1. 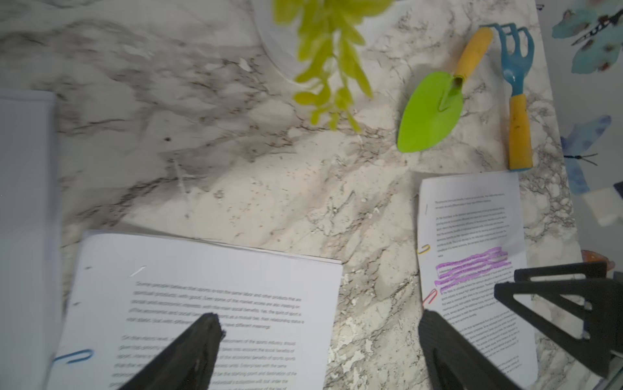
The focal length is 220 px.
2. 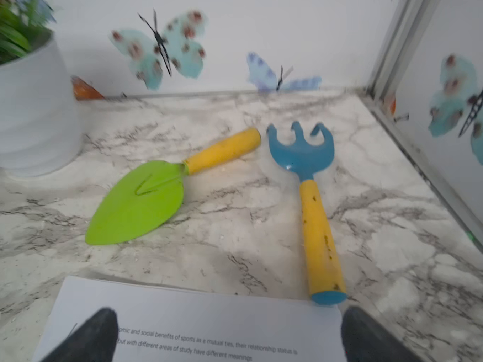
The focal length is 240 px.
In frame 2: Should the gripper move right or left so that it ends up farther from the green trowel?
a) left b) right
b)
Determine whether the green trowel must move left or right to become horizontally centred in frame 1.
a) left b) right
a)
